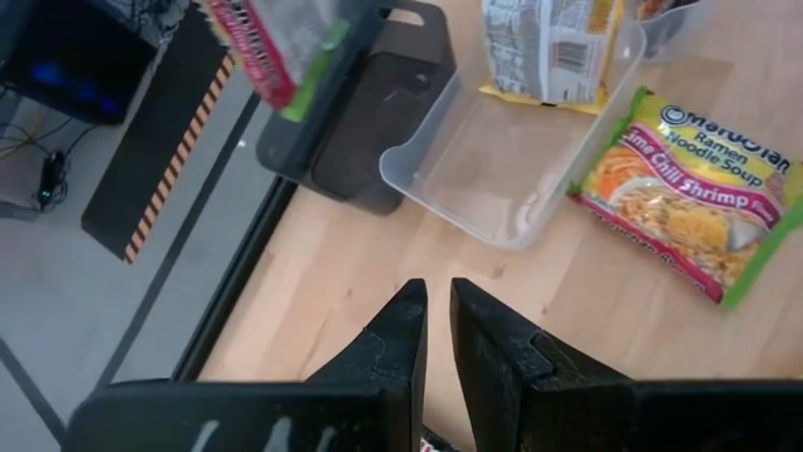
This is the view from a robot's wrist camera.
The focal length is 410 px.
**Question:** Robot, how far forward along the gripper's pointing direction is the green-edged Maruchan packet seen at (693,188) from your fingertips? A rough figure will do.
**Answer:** 0.19m

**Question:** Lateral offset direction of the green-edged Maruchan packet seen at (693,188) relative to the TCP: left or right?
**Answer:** right

